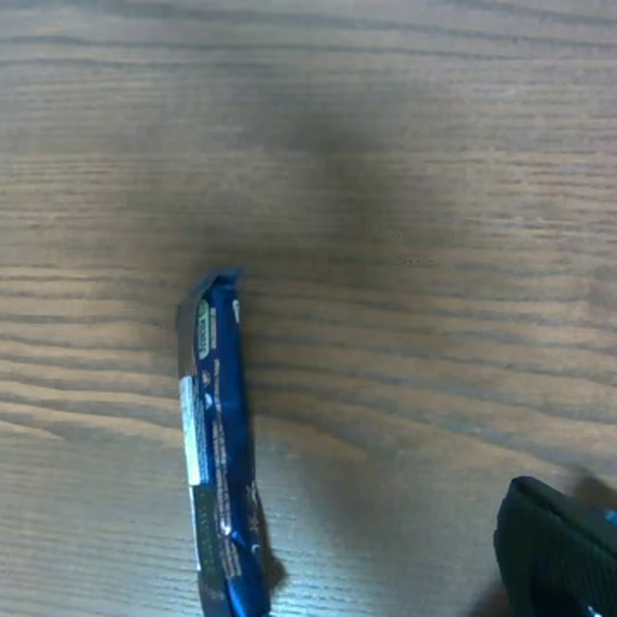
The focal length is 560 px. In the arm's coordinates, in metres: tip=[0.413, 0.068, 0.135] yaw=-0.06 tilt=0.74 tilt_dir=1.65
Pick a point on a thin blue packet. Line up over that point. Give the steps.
Thin blue packet: pixel (223, 494)
Where the gripper would land: (276, 484)
Gap right in the image ~ -0.018 m
Gap up in the image ~ -0.003 m
Image right, in the arm's axes = (cos(yaw), sin(yaw)) = (cos(-0.06), sin(-0.06)) = (0.998, -0.060)
Image up, in the arm's axes = (-sin(yaw), cos(yaw)) = (0.060, 0.998)
Move = gap right * image right + gap up * image up = -0.018 * (0.998, -0.060) + (-0.003) * (0.060, 0.998) = (-0.018, -0.002) m
Goal = tip + move = (0.413, 0.068) + (-0.018, -0.002) = (0.395, 0.066) m
Length of the move = sqrt((-0.018)**2 + (-0.002)**2) = 0.018 m
Lined up before moving (within 0.02 m)? 0.018 < 0.02, so yes
